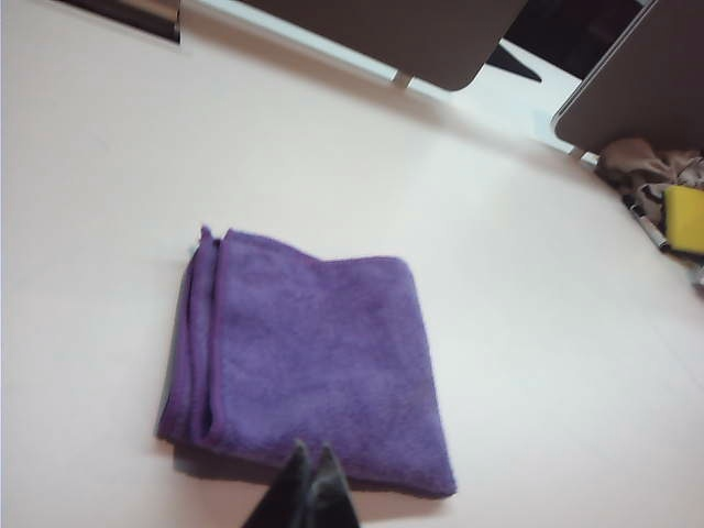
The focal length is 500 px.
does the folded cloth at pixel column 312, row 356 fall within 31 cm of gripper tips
yes

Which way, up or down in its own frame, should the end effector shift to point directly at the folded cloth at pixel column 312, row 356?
down

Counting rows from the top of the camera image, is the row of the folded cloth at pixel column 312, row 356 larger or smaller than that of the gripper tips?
smaller

